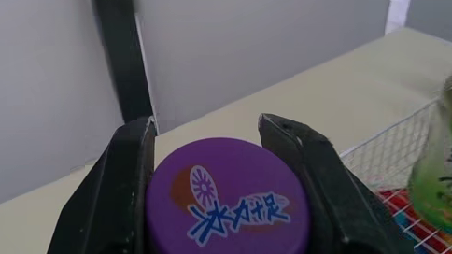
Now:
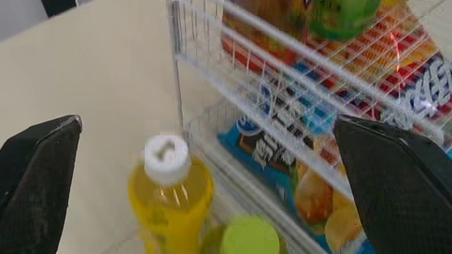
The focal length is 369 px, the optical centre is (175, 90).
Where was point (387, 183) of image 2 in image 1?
on the gripper
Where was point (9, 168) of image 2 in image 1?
on the gripper
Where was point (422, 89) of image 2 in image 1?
out of view
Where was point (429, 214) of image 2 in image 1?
on the gripper
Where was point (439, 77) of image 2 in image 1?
out of view
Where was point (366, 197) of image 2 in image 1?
on the gripper
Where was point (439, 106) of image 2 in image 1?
out of view
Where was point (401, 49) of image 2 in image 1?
out of view
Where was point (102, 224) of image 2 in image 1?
out of view
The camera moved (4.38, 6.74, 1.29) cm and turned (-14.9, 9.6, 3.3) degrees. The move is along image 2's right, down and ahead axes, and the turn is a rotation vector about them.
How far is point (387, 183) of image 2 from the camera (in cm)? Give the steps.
Same point in image 1: it moves with the camera, so can't triangulate
Depth ~ 7.8 cm
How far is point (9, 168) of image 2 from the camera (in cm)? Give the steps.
Same point in image 1: it moves with the camera, so can't triangulate
Depth ~ 6.9 cm
